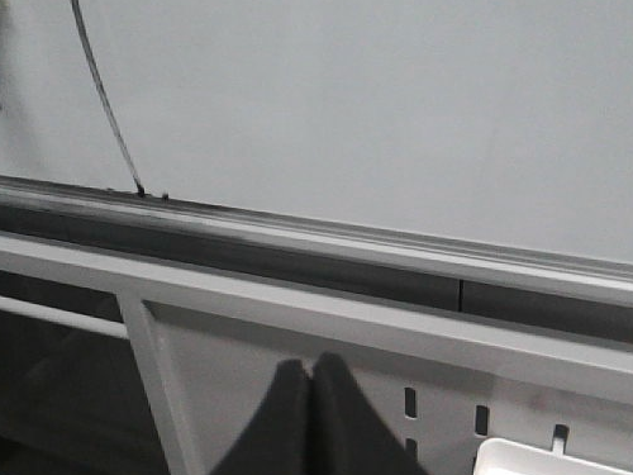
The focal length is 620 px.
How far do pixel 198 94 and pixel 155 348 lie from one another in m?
0.19

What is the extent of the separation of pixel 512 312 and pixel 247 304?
0.14 metres

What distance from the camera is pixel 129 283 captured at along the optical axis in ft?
1.25

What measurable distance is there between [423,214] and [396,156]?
0.100ft

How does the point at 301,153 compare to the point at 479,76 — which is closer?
the point at 479,76

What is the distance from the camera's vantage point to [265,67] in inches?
10.78

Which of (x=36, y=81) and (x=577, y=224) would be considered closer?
(x=577, y=224)

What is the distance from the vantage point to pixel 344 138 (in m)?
0.28

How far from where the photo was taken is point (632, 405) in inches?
11.89

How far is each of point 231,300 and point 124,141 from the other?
4.13 inches

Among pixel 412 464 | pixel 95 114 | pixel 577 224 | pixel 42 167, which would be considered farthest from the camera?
pixel 42 167

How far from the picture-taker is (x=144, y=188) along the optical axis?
1.121 feet

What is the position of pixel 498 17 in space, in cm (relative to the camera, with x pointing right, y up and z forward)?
(6.6, 8.0, 22.6)

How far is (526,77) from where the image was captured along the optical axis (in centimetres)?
23.4

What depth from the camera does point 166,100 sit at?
0.998 feet

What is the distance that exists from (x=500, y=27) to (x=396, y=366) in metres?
0.19

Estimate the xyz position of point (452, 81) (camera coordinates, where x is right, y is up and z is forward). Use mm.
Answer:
(54, 61, 245)

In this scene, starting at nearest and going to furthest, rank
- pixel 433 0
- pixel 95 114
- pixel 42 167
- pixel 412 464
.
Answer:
pixel 412 464 < pixel 433 0 < pixel 95 114 < pixel 42 167

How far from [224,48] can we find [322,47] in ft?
0.15

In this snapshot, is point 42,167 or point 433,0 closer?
point 433,0

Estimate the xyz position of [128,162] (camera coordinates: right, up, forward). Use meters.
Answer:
(-0.102, 0.041, 0.337)

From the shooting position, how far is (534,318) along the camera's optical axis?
0.30 metres

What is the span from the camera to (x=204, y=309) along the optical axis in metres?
0.37
